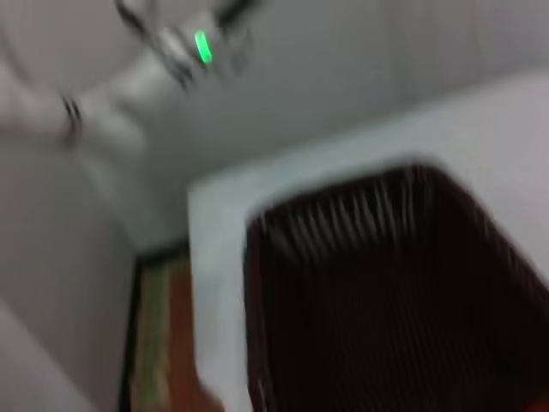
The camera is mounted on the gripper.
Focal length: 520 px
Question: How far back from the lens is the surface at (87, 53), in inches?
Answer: 45.2

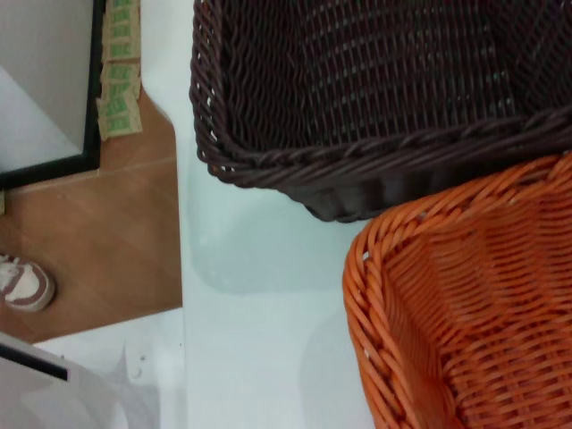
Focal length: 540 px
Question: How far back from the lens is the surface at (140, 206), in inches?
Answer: 50.8

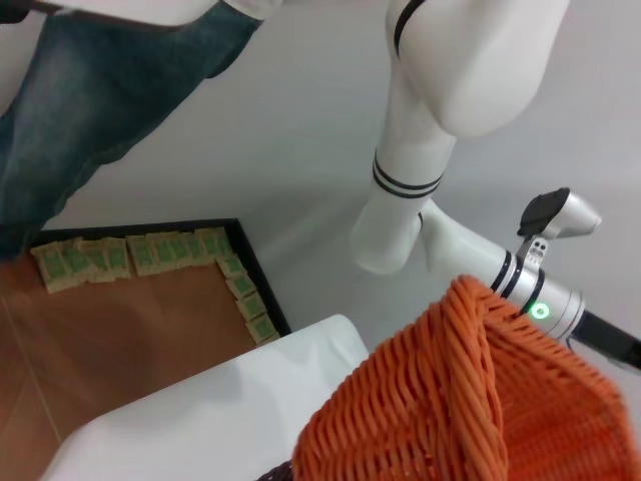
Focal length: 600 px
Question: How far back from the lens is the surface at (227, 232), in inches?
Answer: 69.4

